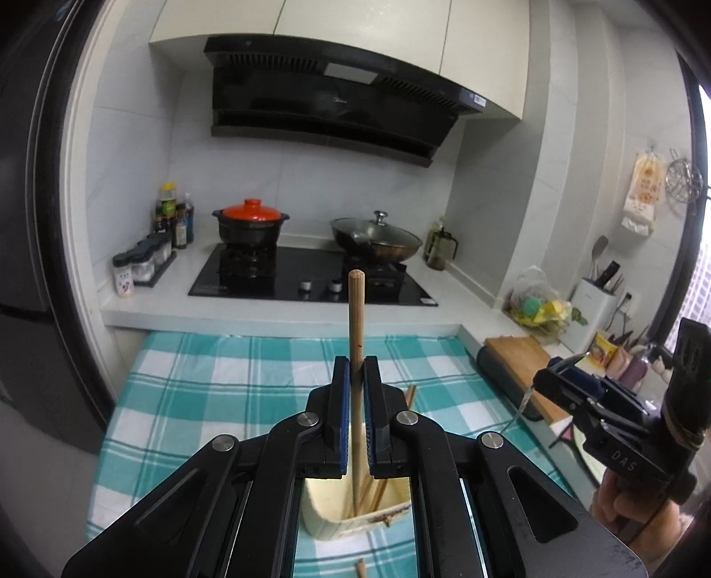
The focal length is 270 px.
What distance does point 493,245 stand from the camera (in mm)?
934

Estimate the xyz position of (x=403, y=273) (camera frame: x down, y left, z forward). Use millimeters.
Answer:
(-74, -173, 938)

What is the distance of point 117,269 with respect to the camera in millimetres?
503

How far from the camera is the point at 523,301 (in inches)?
32.24

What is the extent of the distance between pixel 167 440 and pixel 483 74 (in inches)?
49.52

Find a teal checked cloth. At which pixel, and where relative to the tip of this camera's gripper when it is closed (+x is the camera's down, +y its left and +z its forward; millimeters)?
(213, 382), offset (142, 281, 352)

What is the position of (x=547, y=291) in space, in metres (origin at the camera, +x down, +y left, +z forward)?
(-0.012, -0.666, 0.770)

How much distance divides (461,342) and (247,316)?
0.602 meters

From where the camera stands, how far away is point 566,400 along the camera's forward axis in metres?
0.133

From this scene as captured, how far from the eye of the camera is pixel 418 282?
101.2 centimetres

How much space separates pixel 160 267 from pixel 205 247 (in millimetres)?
257

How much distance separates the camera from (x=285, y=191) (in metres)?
1.031

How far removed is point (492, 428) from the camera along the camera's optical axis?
49.4 cm

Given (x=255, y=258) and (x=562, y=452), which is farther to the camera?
(x=255, y=258)

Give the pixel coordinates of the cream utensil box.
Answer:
(355, 515)

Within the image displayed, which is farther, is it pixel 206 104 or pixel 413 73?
pixel 206 104

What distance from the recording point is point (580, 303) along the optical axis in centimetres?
71.5

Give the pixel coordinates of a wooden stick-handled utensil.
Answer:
(355,320)

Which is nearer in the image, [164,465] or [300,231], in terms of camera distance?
[164,465]

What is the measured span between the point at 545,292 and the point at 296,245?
97.8 centimetres
